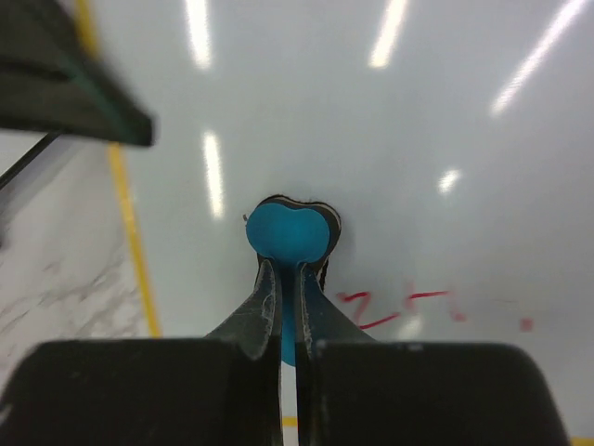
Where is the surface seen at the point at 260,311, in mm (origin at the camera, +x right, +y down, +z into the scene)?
(-9, 23, 94)

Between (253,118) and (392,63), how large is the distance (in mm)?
59

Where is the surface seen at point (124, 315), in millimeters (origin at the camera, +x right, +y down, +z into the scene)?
(-122, 66, 259)

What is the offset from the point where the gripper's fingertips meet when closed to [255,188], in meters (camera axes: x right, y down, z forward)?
(-0.015, -0.036, 0.011)

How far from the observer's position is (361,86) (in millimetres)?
141

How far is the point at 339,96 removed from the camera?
144 millimetres

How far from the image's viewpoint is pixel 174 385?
3.2 cm

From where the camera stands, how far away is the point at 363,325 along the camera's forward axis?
0.555 feet

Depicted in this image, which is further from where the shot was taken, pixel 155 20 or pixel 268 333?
pixel 155 20

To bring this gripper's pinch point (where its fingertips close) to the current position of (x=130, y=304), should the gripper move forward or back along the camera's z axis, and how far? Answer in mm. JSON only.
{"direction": "forward", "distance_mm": 112}

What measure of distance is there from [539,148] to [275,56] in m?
0.108

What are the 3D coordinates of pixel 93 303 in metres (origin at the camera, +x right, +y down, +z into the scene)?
(-0.149, 0.059, 0.266)

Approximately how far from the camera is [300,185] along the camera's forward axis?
156 mm

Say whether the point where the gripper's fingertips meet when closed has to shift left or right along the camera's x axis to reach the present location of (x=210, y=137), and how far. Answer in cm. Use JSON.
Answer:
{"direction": "left", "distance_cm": 3.5}

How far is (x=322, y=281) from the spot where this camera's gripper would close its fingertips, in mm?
22

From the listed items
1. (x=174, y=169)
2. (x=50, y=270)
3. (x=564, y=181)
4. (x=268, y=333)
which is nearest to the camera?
(x=268, y=333)

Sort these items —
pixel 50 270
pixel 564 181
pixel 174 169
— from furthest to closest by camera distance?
pixel 50 270 → pixel 174 169 → pixel 564 181

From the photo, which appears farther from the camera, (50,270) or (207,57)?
(50,270)

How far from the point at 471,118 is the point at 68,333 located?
0.289 metres

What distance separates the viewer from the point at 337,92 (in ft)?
0.470

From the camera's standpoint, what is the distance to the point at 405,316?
0.538 feet

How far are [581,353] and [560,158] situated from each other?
8.6 cm

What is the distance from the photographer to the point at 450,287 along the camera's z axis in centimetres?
15.7

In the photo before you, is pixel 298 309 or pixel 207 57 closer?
pixel 298 309

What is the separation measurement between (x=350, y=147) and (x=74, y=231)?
0.248 m

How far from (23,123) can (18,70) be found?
2.0cm

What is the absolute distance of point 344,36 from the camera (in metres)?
0.137
